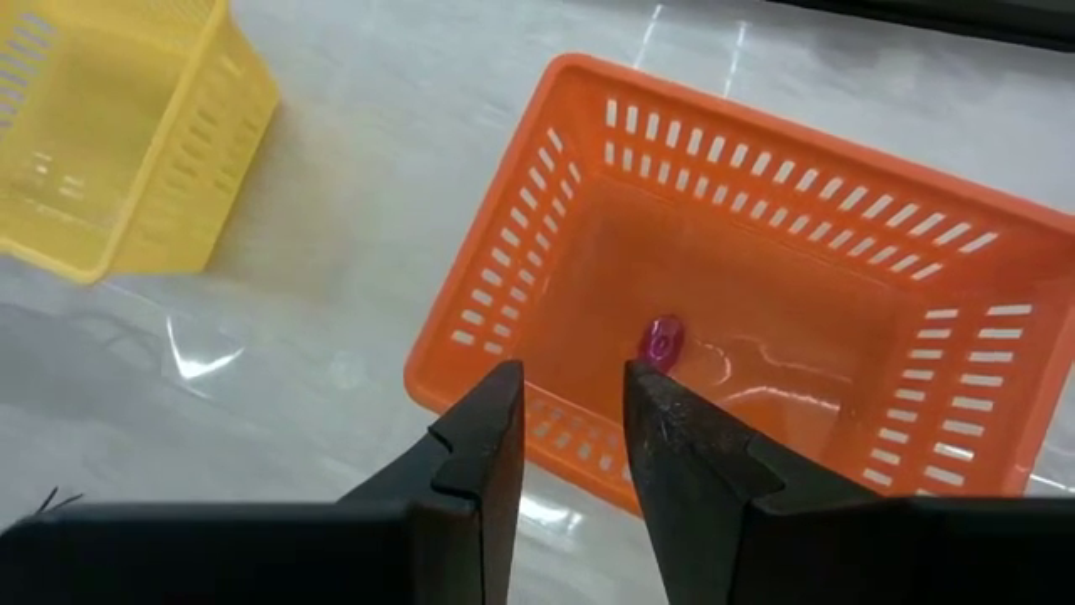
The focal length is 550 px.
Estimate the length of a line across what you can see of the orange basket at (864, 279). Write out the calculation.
Actual size ≈ 15.3 cm
Opposite edges: (468, 234), (1045, 428)
Size in the image = √((1045 − 468)² + (428 − 234)²) = 609 px
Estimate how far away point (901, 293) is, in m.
0.187
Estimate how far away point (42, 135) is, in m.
0.258
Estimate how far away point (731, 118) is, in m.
0.154
